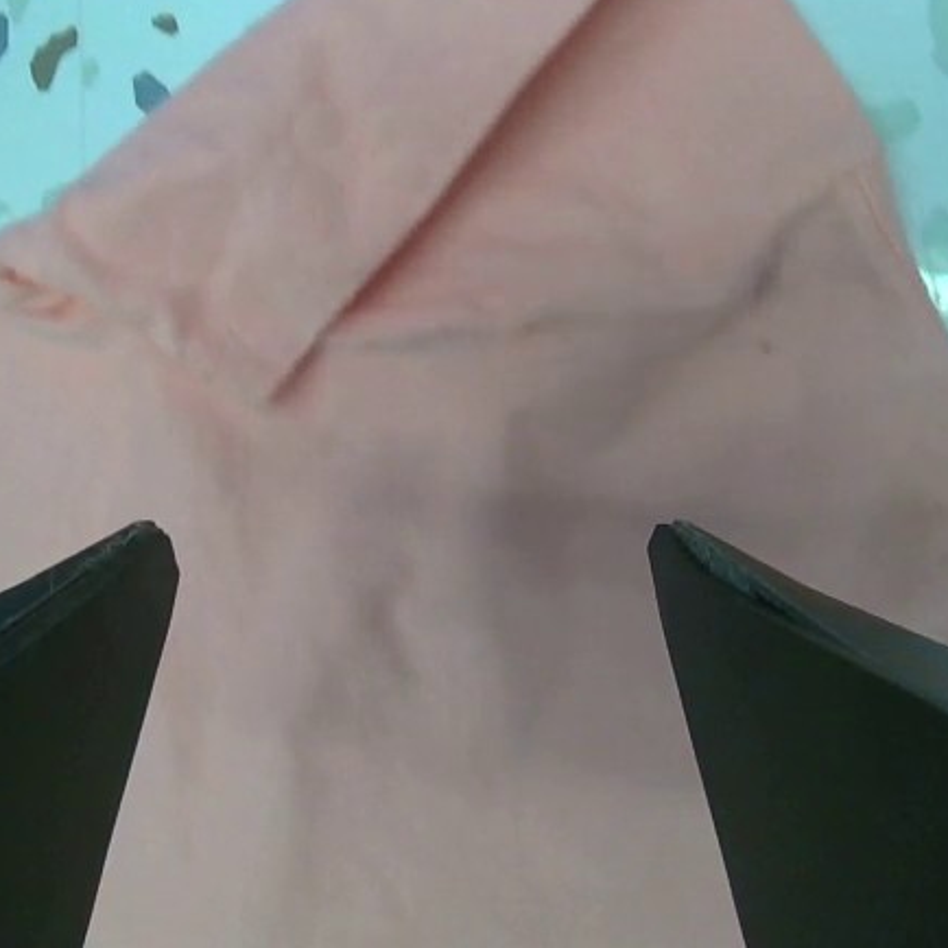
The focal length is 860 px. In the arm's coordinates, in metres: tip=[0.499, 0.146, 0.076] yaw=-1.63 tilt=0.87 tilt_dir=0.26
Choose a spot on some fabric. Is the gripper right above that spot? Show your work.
Fabric: at (503, 269)
Spot straight below the gripper: (497, 497)
Offset right in the image: about 0.002 m
Offset up in the image: about 0.053 m
Image right, in the arm's axes = (cos(yaw), sin(yaw)) = (cos(-1.63), sin(-1.63)) = (-0.059, -0.998)
Image up, in the arm's axes = (-sin(yaw), cos(yaw)) = (0.998, -0.059)
Move = offset right * image right + offset up * image up = 0.002 * (-0.059, -0.998) + 0.053 * (0.998, -0.059) = (0.053, -0.005) m
New position = tip + move = (0.499, 0.146) + (0.053, -0.005) = (0.552, 0.141) m
Length of the move = sqrt(0.053^2 + (-0.005)^2) = 0.053 m
Lined up (within 0.02 m)? 0.053 >= 0.02, so no
